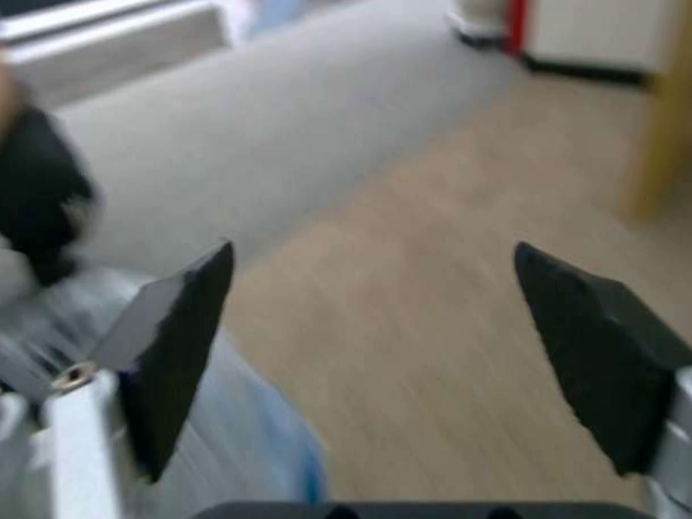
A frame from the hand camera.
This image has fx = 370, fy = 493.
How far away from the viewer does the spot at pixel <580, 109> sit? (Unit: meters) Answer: 1.041
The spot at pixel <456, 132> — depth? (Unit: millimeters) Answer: 1079
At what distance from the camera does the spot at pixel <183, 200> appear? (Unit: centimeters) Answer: 110.0
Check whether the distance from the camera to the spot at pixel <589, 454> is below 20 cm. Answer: no
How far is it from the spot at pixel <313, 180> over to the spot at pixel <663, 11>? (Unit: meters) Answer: 1.067
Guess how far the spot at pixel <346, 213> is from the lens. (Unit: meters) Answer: 0.889
